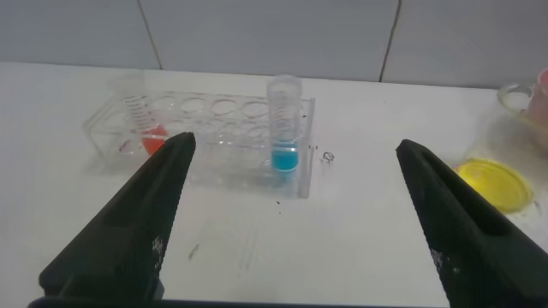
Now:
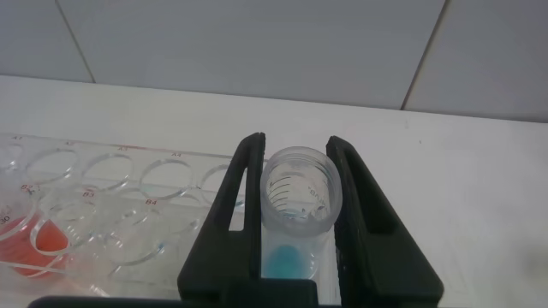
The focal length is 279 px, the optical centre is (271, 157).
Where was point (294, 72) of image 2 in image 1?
[305, 57]
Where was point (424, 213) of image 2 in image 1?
[384, 141]
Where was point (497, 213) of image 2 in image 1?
[433, 142]
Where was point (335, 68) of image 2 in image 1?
[333, 53]
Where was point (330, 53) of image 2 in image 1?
[329, 43]
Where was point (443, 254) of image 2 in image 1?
[391, 161]
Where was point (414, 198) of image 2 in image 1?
[380, 134]
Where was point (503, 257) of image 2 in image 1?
hidden
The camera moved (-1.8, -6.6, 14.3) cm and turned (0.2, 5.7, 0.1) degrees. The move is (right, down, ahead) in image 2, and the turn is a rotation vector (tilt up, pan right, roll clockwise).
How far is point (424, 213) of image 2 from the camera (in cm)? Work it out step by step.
Same point in image 1: (384, 141)
Lens distortion: small
With the camera's turn undone = (384, 141) rotated by (-0.2, -5.7, -0.1) degrees = (353, 142)
Parallax in x = 353 − 424 = -71 px
Pixels from centre = 353 − 271 = 82 px
Depth = (focal length × move right − pixels from centre × move ahead) / parallax = (279 × (-1.8) − 82 × 14.3) / (-71) = (-502.2 − 1172.6) / (-71) = -1674.8 / (-71) = 23.6 cm
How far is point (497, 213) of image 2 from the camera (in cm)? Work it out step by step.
Same point in image 1: (433, 142)
Lens distortion: small
With the camera's turn undone = (433, 142) rotated by (-0.2, -5.7, -0.1) degrees = (398, 143)
Parallax in x = 398 − 497 = -99 px
Pixels from centre = 398 − 271 = 127 px
Depth = (focal length × move right − pixels from centre × move ahead) / parallax = (279 × (-1.8) − 127 × 14.3) / (-99) = (-502.2 − 1816.1) / (-99) = -2318.3 / (-99) = 23.4 cm
